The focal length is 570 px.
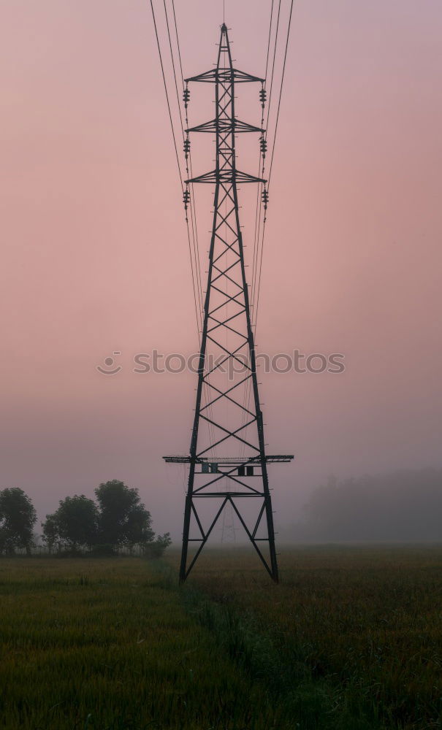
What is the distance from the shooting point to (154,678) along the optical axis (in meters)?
8.34

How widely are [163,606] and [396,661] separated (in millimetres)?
8891

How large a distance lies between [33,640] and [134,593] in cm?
969

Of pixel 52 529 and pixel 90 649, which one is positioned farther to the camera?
pixel 52 529

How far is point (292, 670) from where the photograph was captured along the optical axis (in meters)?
9.66

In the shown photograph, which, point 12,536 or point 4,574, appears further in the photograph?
point 12,536

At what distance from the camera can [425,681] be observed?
8875mm

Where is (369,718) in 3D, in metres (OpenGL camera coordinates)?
(2.00, -4.77, -7.68)

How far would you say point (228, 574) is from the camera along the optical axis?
31828mm

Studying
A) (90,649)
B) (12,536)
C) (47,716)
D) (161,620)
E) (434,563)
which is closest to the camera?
(47,716)

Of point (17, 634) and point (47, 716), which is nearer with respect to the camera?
point (47, 716)

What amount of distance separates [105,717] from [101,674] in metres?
1.78

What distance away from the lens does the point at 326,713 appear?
298 inches

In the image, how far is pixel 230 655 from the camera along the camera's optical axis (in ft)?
33.2

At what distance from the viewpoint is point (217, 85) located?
27.4m

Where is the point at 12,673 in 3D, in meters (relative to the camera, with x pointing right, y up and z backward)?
(-3.13, -4.64, -8.58)

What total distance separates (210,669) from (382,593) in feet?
42.7

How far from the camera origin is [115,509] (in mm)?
71438

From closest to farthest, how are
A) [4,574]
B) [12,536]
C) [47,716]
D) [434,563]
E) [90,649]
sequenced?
[47,716] → [90,649] → [4,574] → [434,563] → [12,536]

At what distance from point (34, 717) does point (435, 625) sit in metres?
9.85

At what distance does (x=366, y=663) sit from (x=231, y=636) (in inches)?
97.6

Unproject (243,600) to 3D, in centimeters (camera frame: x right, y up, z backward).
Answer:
(73, -764, -1848)

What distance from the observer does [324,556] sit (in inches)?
2231
